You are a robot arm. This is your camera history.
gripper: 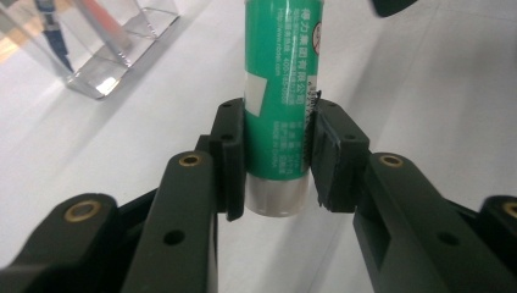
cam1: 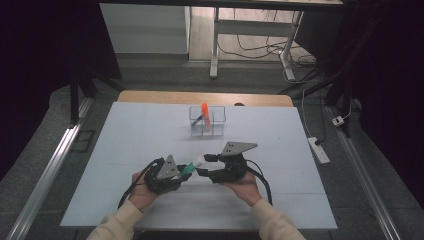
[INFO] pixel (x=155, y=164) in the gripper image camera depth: 19 centimetres
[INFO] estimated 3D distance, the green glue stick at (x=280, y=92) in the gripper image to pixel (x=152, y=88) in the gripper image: 19 centimetres
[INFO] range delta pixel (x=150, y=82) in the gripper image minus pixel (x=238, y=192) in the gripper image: 16 centimetres
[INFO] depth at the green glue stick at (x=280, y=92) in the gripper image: 7 centimetres
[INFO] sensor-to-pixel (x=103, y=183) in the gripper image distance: 19 centimetres
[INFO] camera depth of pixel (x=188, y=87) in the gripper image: 22 centimetres
